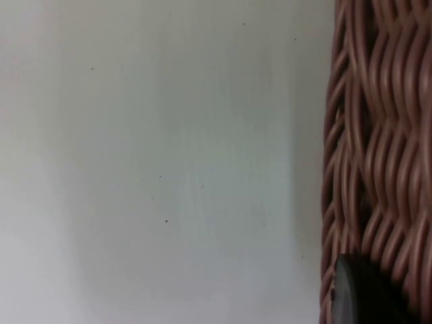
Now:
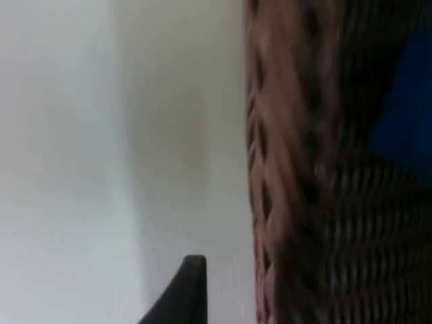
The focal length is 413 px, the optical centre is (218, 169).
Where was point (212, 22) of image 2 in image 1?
out of view
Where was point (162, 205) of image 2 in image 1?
out of view
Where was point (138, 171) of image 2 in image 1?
out of view
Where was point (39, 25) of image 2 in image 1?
out of view
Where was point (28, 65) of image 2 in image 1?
out of view
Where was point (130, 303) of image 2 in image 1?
out of view
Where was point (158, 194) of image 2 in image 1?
out of view
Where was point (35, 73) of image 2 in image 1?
out of view
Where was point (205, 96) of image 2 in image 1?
out of view
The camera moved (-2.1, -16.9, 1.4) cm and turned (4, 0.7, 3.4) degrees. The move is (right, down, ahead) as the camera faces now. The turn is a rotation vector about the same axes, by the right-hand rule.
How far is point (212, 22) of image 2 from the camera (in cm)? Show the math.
Same point in image 1: out of view, so can't triangulate
Depth by eye ≈ 17.1 cm
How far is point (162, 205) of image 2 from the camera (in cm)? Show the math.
Same point in image 1: out of view, so can't triangulate
Depth by eye ≈ 17.7 cm
